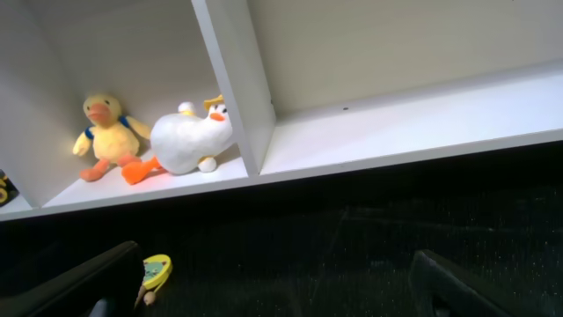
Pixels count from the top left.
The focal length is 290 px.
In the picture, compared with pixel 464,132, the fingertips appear lower.
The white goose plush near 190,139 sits 0.27 m from the gripper's fingertips.
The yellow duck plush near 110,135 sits 0.43 m from the gripper's fingertips.
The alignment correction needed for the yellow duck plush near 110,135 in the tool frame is 0.27 m left and 0.10 m down.
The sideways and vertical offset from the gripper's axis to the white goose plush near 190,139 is 0.11 m left and 0.07 m down.
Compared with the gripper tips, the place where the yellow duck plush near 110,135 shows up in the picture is higher.
